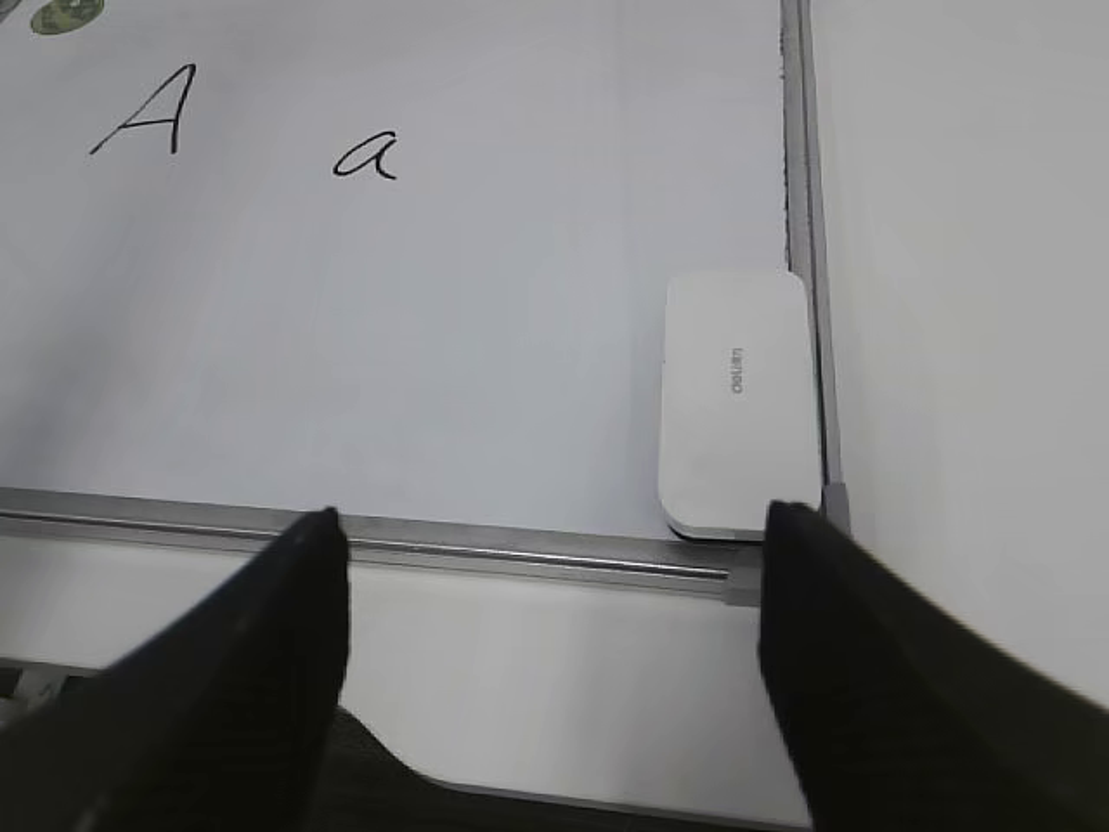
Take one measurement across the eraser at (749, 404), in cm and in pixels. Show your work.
True size: about 6.3 cm
Edge pixels: (661, 408), (817, 402)
Apparent size = sqrt((817 - 661)^2 + (408 - 402)^2) = 156 px
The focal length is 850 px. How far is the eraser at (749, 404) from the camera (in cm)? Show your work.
Distance = focal length * true size / apparent size = 850 * 6.3 / 156 = 34.3 cm
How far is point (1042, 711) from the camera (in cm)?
7.1
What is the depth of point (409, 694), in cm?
33.1
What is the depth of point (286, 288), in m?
0.457
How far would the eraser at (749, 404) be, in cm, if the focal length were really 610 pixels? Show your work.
Distance = focal length * true size / apparent size = 610 * 6.3 / 156 = 24.6 cm
